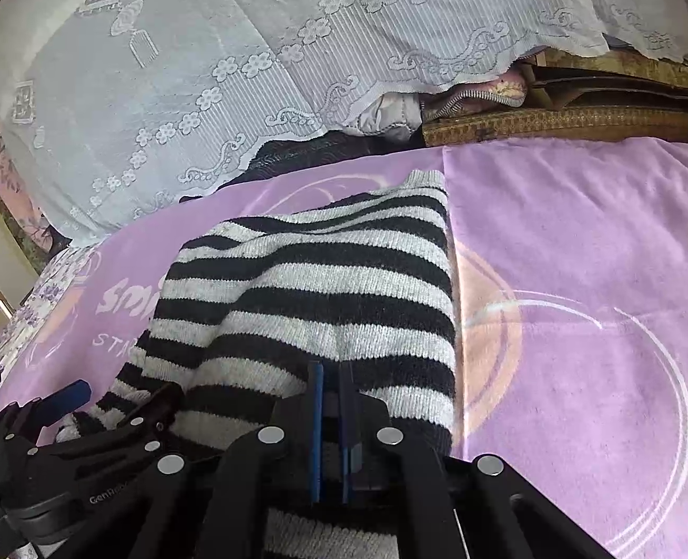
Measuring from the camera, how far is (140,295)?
1.224 feet

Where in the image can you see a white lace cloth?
(236, 40)

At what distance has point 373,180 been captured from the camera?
13.74 inches

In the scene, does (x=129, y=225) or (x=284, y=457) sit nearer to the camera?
(x=284, y=457)

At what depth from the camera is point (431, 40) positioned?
34.4cm

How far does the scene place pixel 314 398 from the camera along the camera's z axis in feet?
0.312

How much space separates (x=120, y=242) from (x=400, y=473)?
0.679 meters

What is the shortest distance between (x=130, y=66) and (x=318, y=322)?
0.619m

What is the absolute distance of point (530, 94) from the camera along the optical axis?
0.377m

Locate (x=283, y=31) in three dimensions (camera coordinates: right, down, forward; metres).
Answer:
(-0.085, -0.369, 0.374)

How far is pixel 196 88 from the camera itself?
43.8 centimetres

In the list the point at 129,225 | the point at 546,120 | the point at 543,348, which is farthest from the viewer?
the point at 129,225

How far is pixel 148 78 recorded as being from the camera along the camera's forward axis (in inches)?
16.43

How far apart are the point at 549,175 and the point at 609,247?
0.104 m

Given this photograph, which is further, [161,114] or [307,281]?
[161,114]

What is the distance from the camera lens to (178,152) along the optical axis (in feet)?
1.694

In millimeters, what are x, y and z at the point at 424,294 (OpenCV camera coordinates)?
(37, 7, 145)

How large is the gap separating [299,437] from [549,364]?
0.427 ft
